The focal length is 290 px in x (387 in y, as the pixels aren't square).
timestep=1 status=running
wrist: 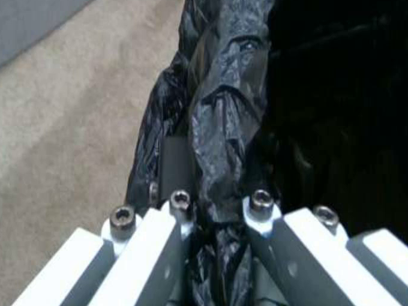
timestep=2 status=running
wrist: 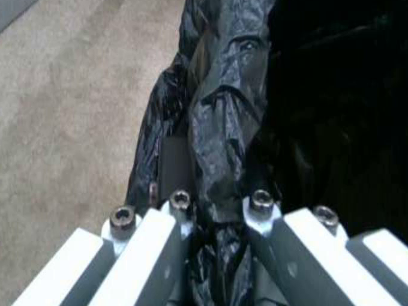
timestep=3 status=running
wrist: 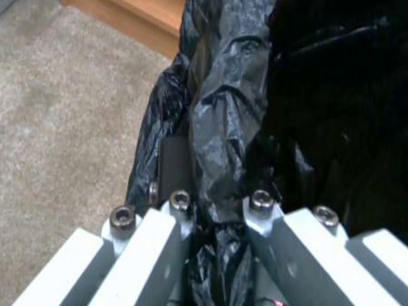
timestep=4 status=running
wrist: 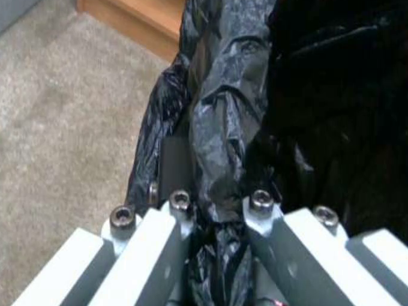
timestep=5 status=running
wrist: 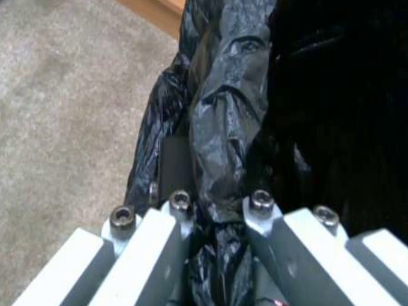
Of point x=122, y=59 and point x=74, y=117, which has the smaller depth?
point x=74, y=117

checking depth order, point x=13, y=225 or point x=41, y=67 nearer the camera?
point x=13, y=225

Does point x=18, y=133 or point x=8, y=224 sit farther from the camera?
point x=18, y=133

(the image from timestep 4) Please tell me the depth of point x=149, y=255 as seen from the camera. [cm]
7.8

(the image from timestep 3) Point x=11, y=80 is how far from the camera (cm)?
47.3

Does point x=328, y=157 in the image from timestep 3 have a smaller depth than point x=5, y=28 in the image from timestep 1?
Yes

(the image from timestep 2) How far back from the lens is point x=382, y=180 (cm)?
23.3

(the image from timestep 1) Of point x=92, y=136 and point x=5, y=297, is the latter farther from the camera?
No

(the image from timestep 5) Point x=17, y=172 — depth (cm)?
39.6

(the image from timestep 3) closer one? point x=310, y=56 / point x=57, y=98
point x=310, y=56

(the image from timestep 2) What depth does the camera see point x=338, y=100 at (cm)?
22.6

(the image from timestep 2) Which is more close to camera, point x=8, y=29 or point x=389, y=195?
point x=389, y=195

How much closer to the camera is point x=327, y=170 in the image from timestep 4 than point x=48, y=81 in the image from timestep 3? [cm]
26.9

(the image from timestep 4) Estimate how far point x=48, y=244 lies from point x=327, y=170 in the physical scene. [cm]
34.7

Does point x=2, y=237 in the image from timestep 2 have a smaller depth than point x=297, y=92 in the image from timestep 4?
No

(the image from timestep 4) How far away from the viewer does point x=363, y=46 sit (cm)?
19.7

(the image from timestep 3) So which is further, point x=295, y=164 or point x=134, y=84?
point x=134, y=84

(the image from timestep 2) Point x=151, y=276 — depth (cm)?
7.0

